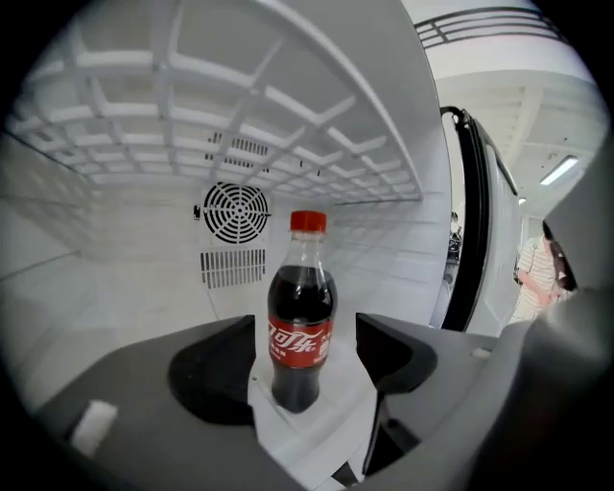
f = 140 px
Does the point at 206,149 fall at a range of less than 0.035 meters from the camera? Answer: nope
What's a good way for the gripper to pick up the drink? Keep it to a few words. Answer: Grip its sides gently, keeping it upright.
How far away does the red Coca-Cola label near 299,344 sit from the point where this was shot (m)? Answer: 0.10 meters
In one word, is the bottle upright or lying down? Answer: Upright
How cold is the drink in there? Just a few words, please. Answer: Can't tell from the photo.
